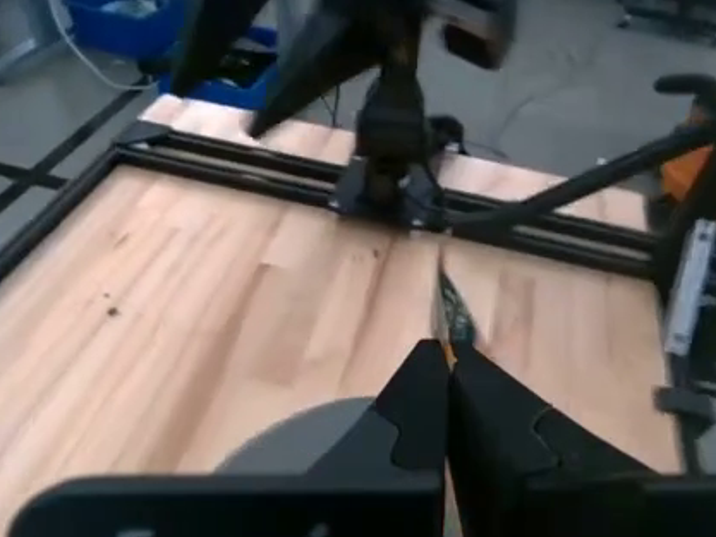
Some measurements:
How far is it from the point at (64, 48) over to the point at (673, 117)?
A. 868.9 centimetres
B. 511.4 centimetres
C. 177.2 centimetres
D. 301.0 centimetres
D
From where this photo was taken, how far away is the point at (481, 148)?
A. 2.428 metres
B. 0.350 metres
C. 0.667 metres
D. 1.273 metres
A
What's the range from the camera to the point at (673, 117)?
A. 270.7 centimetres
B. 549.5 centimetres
A
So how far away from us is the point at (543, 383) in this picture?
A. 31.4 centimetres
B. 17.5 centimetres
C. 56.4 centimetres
C
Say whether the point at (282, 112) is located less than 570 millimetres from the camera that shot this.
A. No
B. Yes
B
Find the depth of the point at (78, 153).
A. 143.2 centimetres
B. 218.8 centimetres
B
